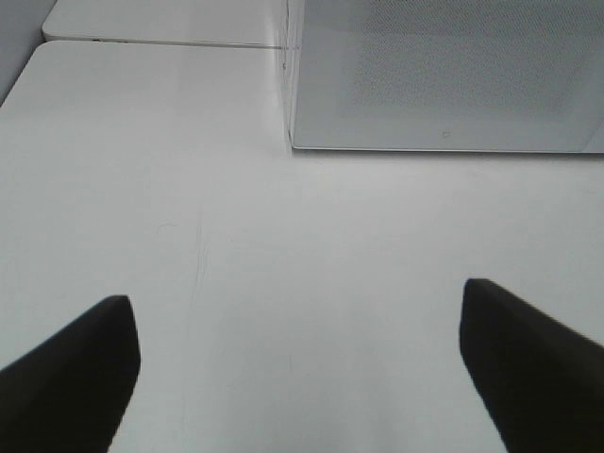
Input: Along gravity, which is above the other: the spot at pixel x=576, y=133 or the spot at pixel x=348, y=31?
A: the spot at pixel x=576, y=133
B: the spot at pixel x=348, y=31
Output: B: the spot at pixel x=348, y=31
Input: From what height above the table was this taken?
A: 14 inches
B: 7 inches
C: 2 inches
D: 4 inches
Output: A: 14 inches
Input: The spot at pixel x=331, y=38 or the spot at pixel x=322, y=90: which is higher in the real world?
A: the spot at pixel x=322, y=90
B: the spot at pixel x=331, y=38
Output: B: the spot at pixel x=331, y=38
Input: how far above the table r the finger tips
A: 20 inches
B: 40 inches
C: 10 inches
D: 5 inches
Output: C: 10 inches
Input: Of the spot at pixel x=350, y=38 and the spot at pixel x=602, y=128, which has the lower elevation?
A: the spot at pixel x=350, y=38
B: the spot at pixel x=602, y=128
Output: B: the spot at pixel x=602, y=128
